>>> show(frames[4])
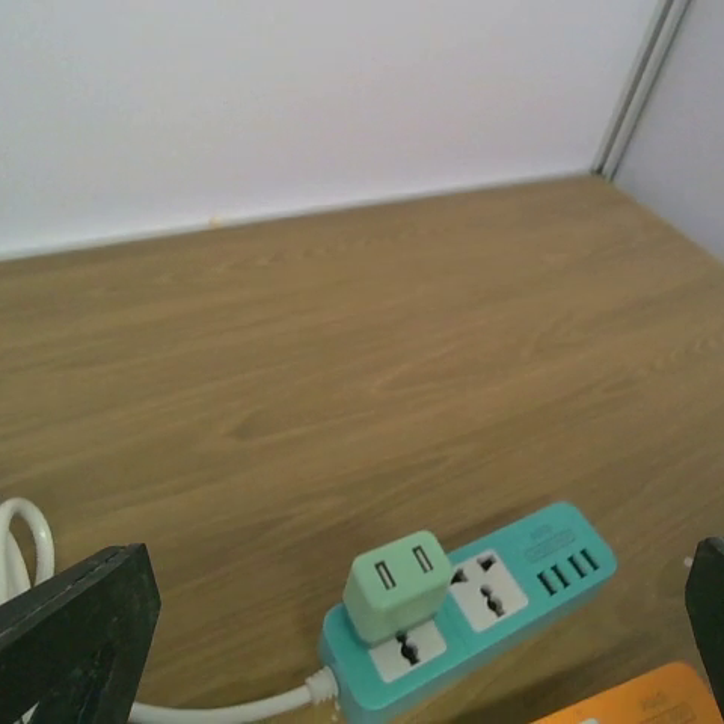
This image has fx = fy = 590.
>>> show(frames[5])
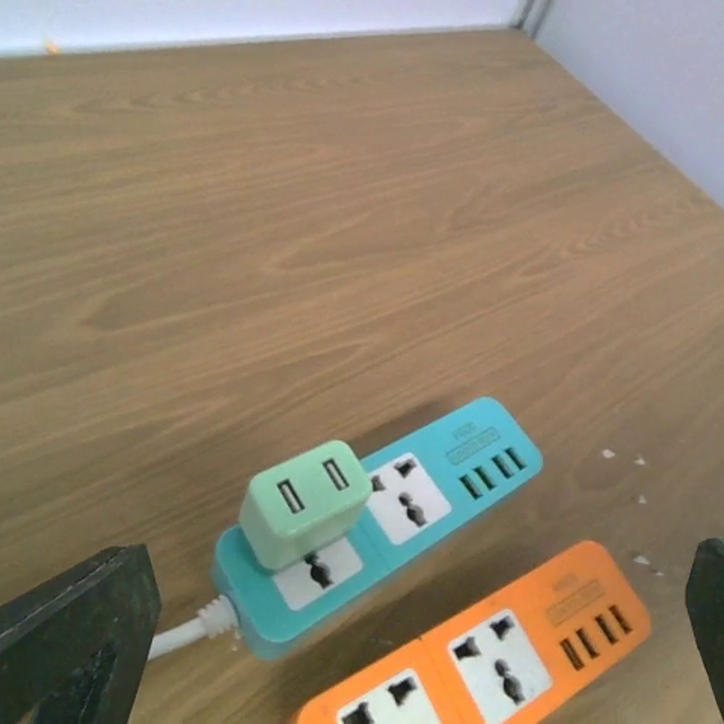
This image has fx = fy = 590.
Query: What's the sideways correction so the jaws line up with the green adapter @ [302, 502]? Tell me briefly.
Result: 4.0 cm to the left, more or less.
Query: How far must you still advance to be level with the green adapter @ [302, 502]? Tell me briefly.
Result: Approx. 9.0 cm.
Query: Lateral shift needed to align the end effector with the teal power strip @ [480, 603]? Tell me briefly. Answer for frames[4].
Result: About 3.0 cm to the right, I think.
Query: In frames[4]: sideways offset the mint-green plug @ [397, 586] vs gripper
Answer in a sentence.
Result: My estimate is 0.9 cm to the left.
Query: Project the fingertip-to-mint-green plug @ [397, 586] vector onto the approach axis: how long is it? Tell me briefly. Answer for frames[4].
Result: Roughly 10.8 cm ahead of the tips.
